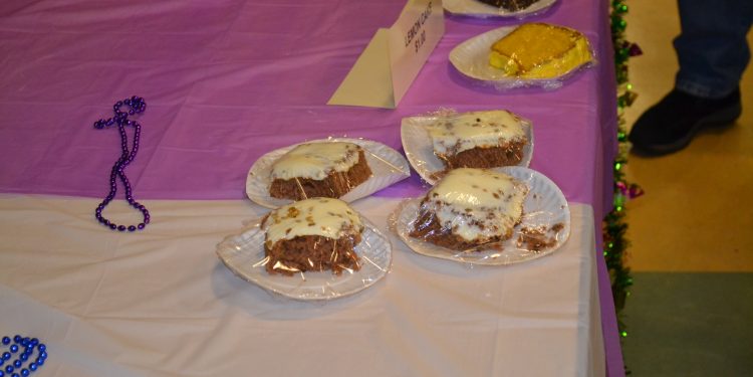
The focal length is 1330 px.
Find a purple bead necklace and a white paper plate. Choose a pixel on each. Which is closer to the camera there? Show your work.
Purple bead necklace: at (123, 161), depth ≈ 136.2 cm
White paper plate: at (307, 284), depth ≈ 114.8 cm
Comparison: 114.8 < 136.2
Closer: white paper plate
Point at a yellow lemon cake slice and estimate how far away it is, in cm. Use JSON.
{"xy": [540, 51], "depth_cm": 139.6}
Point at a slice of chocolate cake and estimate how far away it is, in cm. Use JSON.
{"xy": [470, 209], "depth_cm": 117.2}
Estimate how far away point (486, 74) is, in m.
1.410
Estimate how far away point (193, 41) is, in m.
1.562
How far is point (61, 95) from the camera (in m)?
1.494
